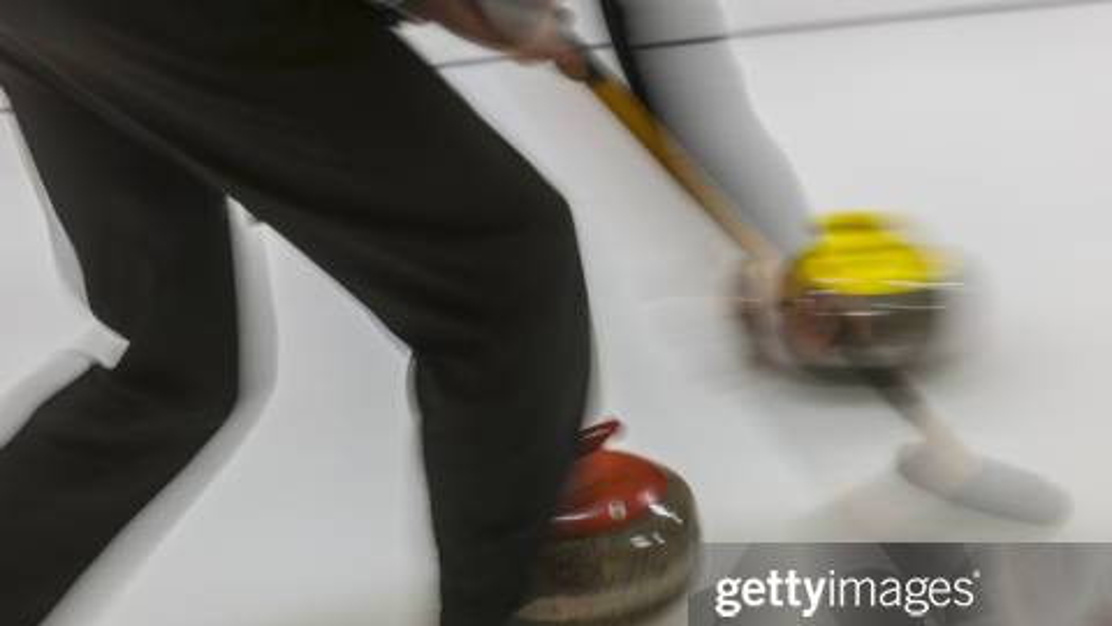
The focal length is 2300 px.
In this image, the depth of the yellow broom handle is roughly 2.4 m.
